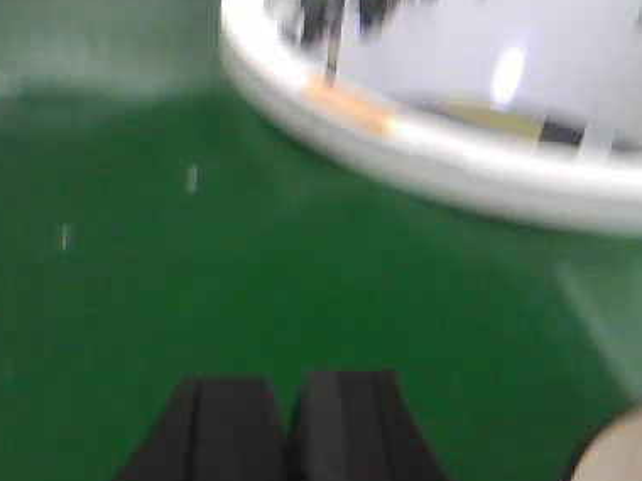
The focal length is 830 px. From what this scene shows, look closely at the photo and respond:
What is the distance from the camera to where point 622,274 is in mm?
525

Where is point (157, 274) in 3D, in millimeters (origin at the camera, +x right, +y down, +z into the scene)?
(-92, 19, 466)

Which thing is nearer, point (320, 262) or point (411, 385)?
point (411, 385)

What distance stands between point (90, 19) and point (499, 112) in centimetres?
54.0

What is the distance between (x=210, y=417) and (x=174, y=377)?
30.9cm

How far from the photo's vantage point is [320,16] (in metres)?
0.870

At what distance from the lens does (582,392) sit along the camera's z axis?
43.7 centimetres

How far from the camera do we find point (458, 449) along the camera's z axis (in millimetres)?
397

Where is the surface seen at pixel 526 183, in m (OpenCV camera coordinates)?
(0.131, -0.037, 0.542)

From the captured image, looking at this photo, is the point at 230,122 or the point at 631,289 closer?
the point at 631,289

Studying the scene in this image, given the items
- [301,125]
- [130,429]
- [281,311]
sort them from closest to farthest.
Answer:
[130,429], [281,311], [301,125]

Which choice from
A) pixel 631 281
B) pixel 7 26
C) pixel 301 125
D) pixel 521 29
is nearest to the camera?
pixel 631 281

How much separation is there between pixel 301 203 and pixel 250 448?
1.456ft

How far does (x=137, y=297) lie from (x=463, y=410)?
0.180 m

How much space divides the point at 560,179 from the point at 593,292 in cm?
7.9

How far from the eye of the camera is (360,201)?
55.3cm

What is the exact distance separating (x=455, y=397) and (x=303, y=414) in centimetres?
32.7

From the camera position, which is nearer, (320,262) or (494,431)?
(494,431)

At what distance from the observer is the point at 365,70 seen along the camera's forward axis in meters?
1.016

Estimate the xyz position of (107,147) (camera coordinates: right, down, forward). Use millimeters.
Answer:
(-146, -64, 565)

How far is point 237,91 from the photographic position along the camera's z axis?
65.9cm

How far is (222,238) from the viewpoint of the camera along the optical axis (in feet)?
1.642

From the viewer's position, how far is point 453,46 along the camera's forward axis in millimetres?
1052
